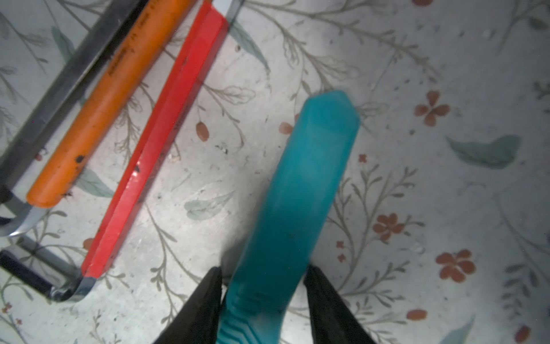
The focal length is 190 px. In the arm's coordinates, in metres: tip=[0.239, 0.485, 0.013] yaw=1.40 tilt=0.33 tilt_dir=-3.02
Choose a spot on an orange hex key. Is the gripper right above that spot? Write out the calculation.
Orange hex key: at (163, 13)
Where the gripper would land: (263, 278)
Error right in the image ≈ -0.037 m
Error up in the image ≈ 0.106 m
Image right, in the arm's axes = (cos(yaw), sin(yaw)) = (cos(1.40), sin(1.40)) = (0.170, 0.985)
Image up, in the arm's axes = (-sin(yaw), cos(yaw)) = (-0.985, 0.170)
Move = error right × image right + error up × image up = -0.037 × (0.170, 0.985) + 0.106 × (-0.985, 0.170) = (-0.111, -0.018) m
Goal = tip + move = (0.239, 0.485) + (-0.111, -0.018) = (0.128, 0.467) m
Length of the move = √((-0.111)² + (-0.018)²) = 0.112 m
Lined up (within 0.02 m)? 0.112 ≥ 0.02, so no
